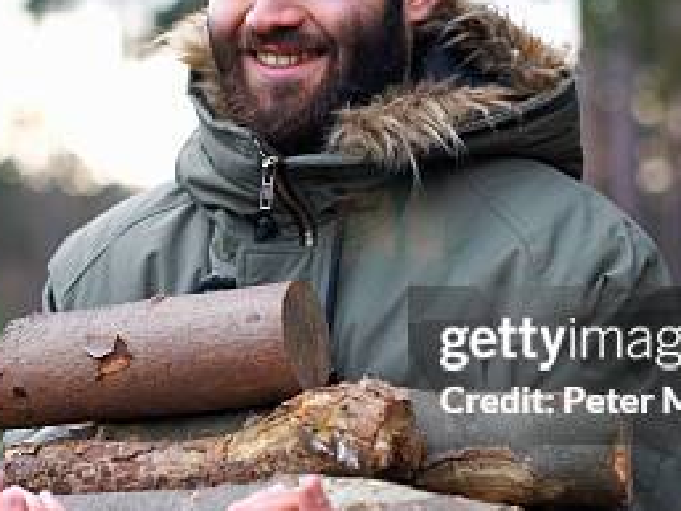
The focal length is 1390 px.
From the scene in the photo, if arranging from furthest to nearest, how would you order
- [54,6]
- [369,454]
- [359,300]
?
[54,6]
[359,300]
[369,454]

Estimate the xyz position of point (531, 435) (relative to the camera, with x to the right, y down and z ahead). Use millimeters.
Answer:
(262, 248, 1947)

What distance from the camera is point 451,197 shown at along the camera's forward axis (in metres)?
2.23

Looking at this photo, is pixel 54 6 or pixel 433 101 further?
pixel 54 6

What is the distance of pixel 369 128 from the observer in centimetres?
216

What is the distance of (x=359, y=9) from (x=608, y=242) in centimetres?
55

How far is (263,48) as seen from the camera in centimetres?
228

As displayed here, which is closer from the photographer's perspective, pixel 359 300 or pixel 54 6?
pixel 359 300

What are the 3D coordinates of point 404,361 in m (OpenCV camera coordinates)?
(0.10, 0.16, 2.15)

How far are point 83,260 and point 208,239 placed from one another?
0.25 m

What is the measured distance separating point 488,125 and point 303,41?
33 cm

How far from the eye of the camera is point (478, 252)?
2176mm

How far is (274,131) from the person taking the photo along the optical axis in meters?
2.28

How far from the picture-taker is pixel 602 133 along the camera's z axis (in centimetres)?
1545

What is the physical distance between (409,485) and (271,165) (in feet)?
1.81

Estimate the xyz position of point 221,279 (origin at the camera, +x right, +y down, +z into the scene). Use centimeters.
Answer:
(-20, 4, 227)

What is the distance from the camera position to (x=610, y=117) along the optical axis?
49.5 ft

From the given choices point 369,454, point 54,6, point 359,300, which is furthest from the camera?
point 54,6

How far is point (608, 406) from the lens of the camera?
1998 millimetres

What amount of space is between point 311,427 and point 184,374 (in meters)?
0.23

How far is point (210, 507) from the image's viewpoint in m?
1.86

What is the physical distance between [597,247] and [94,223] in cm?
97
